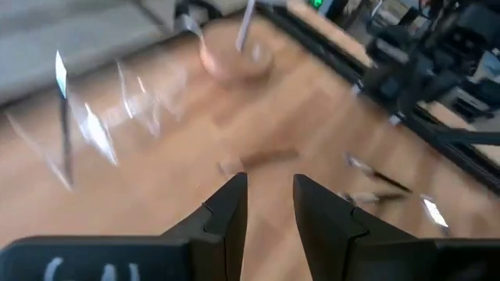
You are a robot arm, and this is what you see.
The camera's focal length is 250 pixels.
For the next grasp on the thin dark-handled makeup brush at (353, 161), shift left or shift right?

It's right for the thin dark-handled makeup brush at (353, 161).

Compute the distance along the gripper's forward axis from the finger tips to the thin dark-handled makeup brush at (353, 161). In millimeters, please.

Around 316 mm to go.

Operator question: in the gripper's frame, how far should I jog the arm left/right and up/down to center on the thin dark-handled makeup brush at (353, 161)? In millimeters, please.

To center the thin dark-handled makeup brush at (353, 161) on the tool axis, the gripper moves 170 mm right and 128 mm down.

